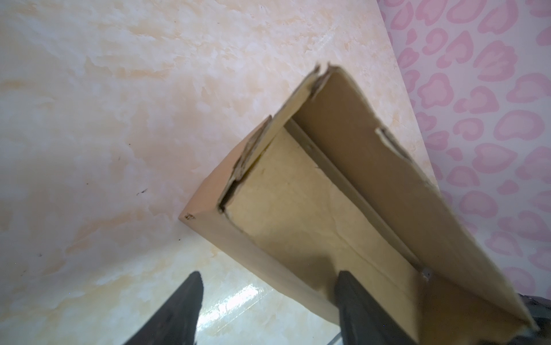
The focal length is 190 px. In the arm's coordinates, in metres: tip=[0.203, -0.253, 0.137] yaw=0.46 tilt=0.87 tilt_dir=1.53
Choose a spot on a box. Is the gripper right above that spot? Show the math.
Box: pixel (280, 218)
Where the gripper would land: (204, 255)
Gap right in the picture ≈ 0.001 m
Gap up in the picture ≈ 0.029 m
Picture right, in the arm's axes = (cos(yaw), sin(yaw)) = (cos(0.46), sin(0.46)) = (0.896, 0.444)
Picture up, in the arm's axes = (-sin(yaw), cos(yaw)) = (-0.444, 0.896)
Move = gap right * picture right + gap up * picture up = 0.001 * (0.896, 0.444) + 0.029 * (-0.444, 0.896) = (-0.012, 0.026) m
Target = tip + move = (0.203, -0.253) + (-0.012, 0.026) = (0.191, -0.227) m
Length of the move = sqrt((-0.012)^2 + 0.026^2) = 0.029 m
Lined up (within 0.02 m)? 0.029 >= 0.02, so no
